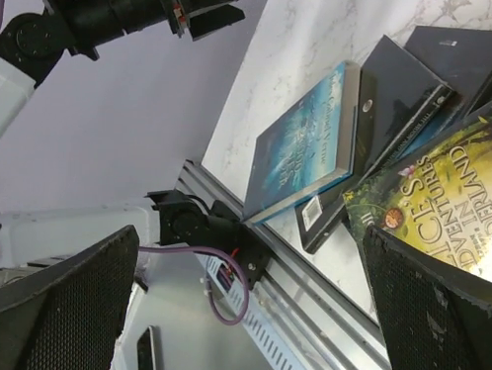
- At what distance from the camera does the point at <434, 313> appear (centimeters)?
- I'd say 9.0 cm.
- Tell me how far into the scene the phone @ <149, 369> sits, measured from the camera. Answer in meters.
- 0.759 m from the camera.
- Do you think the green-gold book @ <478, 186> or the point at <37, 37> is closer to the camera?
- the green-gold book @ <478, 186>
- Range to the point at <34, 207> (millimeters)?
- Roughly 786 mm from the viewpoint.
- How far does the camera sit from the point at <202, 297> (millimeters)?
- The point at <202, 297> sits about 682 mm away.
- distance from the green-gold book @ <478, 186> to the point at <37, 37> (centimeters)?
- About 44.0 cm apart.
